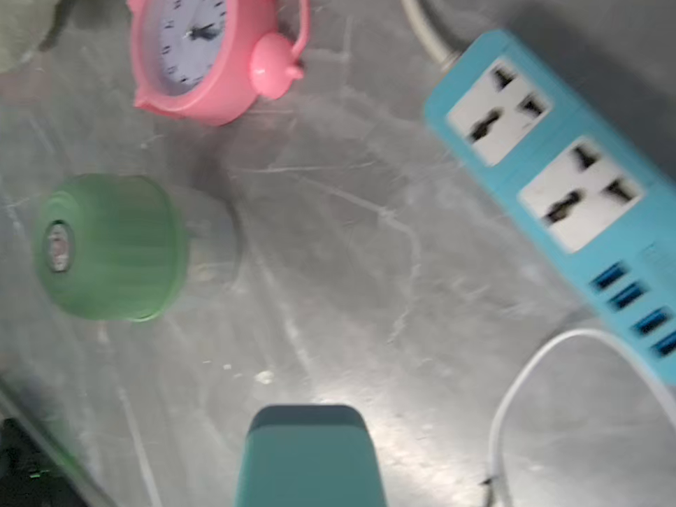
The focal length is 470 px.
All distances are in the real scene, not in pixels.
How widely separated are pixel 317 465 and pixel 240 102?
0.283 metres

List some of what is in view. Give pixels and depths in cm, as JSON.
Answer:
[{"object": "mint-green meat grinder", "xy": [112, 246], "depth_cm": 25.5}, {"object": "pink alarm clock", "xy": [207, 32], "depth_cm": 31.1}]

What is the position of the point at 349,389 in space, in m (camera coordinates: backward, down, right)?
(-0.294, 0.080, 0.007)

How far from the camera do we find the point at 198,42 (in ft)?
1.037

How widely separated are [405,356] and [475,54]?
0.151 meters

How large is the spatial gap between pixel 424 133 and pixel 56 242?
221 mm

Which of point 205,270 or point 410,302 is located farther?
point 205,270

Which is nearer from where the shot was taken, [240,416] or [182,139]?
[240,416]

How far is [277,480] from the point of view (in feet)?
0.245

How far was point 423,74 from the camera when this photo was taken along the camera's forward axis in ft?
0.898

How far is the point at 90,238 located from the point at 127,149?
0.607 feet

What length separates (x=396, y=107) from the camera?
0.922 feet

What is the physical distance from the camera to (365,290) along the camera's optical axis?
29.0 cm

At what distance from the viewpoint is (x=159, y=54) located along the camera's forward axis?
0.334 m

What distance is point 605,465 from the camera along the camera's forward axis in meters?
0.226

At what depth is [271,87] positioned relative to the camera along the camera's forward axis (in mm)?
312

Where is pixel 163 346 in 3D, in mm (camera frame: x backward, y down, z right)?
(-385, 74, -149)

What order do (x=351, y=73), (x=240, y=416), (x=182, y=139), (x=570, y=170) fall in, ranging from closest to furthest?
1. (x=570, y=170)
2. (x=351, y=73)
3. (x=240, y=416)
4. (x=182, y=139)
